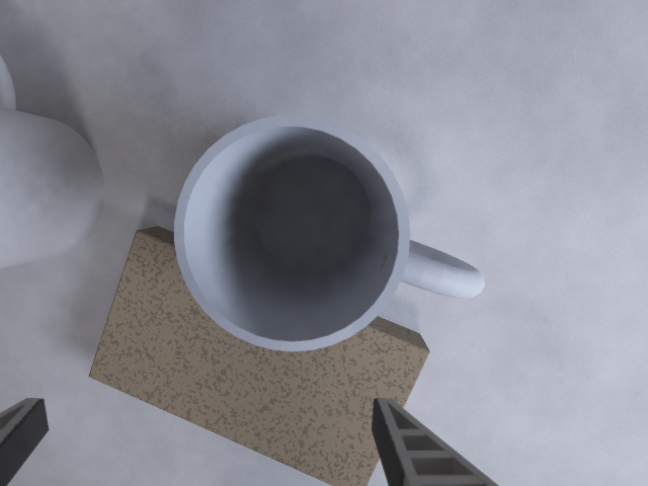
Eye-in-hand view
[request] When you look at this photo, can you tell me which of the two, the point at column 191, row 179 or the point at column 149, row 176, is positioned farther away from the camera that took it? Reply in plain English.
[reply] In terms of distance to the camera, between the point at column 191, row 179 and the point at column 149, row 176 the larger belongs to the point at column 149, row 176.
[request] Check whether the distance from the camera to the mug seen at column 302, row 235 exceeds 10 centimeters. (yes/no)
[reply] yes
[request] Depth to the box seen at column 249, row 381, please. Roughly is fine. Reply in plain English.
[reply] The distance between the camera and the box seen at column 249, row 381 comes out to 21 centimeters.
